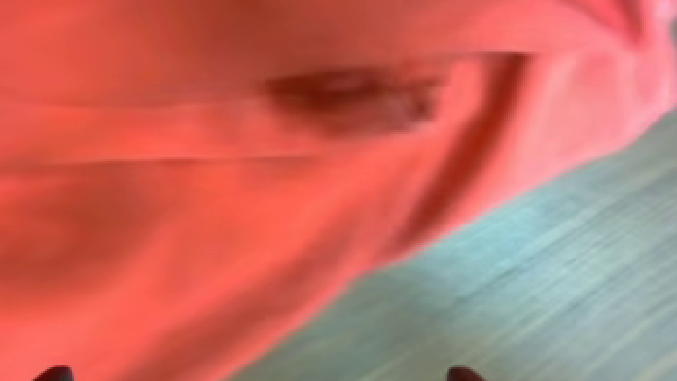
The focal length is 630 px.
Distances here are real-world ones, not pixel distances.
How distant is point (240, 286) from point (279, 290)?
1.2 centimetres

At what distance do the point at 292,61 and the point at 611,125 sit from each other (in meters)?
0.124

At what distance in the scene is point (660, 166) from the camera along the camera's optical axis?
0.898 ft

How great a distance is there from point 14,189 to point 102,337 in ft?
0.123

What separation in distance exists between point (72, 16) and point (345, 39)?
0.181 ft

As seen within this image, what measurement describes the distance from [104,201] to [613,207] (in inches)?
8.10

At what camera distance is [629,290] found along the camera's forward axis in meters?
0.283

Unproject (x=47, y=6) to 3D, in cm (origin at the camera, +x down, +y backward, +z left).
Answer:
(-3.1, -10.2, 5.0)

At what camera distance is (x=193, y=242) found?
5.39 inches

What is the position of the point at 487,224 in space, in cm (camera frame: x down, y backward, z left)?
(1.1, -21.6, -4.8)

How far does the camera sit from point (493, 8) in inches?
5.93

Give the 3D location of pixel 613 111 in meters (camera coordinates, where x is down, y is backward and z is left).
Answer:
(-0.025, -0.205, -0.084)

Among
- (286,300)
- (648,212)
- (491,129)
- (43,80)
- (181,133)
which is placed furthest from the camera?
(648,212)

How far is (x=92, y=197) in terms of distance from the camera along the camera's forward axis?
0.122 metres

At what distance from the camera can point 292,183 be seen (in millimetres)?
147

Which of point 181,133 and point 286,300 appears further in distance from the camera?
point 286,300

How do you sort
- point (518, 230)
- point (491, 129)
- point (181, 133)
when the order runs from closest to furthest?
point (181, 133)
point (491, 129)
point (518, 230)

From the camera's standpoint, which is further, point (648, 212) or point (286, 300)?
point (648, 212)

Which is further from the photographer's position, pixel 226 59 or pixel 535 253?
pixel 535 253

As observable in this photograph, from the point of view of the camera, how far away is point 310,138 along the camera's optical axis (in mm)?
143

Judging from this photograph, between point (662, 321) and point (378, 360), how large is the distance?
0.566 feet

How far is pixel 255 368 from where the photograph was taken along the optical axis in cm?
17.2

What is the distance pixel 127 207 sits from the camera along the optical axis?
12.6 centimetres
